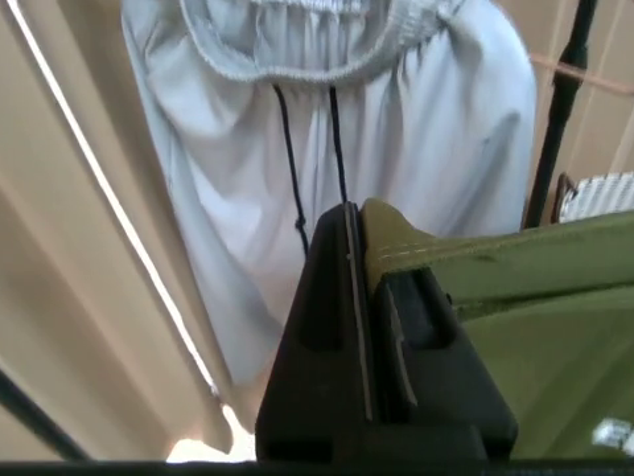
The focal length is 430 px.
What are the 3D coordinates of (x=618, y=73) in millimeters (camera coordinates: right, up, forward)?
(566, 309, 782)

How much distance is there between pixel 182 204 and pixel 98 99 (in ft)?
0.414

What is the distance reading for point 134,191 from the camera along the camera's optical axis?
47.3cm

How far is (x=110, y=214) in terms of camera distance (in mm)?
489

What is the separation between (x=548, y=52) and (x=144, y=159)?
2.089 ft

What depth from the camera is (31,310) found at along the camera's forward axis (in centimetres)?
56.0

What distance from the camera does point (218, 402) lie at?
79.5cm

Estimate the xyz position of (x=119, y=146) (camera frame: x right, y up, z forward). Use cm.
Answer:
(-20.3, 9.5, 44.3)

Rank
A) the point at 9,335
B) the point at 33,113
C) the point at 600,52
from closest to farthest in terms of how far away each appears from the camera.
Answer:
the point at 33,113
the point at 9,335
the point at 600,52

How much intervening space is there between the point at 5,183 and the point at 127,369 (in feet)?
1.136

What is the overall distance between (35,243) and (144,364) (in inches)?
10.19

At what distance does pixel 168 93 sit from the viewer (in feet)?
1.140

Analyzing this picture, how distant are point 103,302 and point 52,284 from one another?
0.063m

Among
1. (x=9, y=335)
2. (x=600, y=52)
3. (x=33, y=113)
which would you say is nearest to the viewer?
(x=33, y=113)

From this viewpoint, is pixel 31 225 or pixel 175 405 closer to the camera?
pixel 31 225

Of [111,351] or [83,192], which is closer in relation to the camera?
[83,192]

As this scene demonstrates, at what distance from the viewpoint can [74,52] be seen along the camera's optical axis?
1.282ft

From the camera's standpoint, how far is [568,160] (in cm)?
86.8

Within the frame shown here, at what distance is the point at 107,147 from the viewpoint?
441mm

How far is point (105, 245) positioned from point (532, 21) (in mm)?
669

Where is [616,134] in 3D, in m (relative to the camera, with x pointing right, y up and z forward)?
(0.638, 0.221, 0.890)

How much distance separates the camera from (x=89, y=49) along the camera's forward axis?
1.303 ft

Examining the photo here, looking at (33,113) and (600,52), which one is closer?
(33,113)
